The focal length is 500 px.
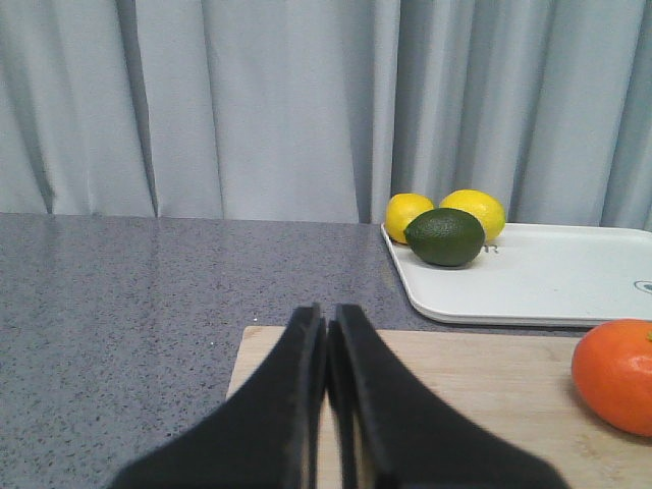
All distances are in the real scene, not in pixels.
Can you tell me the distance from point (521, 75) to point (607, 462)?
52.0 centimetres

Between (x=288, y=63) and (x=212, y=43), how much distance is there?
9.6 cm

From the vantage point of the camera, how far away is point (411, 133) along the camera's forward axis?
701 mm

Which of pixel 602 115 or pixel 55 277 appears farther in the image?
pixel 602 115

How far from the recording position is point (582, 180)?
28.13 inches

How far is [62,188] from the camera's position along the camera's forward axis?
26.27 inches

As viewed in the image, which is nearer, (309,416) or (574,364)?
(309,416)

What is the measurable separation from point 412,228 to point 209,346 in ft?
0.866

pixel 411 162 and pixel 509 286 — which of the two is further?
pixel 411 162

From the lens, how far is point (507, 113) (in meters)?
0.684

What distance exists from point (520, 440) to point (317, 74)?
1.580 ft

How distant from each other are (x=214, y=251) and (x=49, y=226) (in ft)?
0.740

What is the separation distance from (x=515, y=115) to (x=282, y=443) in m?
0.701

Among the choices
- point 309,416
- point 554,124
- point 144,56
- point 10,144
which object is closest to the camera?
point 309,416

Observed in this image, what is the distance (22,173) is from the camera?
658 millimetres

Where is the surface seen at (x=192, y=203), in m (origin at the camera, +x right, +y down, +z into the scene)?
(-0.183, -0.025, 0.680)

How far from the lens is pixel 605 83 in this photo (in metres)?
0.667

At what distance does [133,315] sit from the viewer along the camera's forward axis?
0.434 metres

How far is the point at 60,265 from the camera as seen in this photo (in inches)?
20.69

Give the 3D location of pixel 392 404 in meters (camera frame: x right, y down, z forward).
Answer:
(0.010, 0.027, 0.075)

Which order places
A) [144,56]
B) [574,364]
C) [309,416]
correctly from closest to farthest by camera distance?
[309,416], [574,364], [144,56]

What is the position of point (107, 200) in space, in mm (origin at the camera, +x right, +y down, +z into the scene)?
(-293, -29, 671)

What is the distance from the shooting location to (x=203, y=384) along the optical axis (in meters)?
0.347
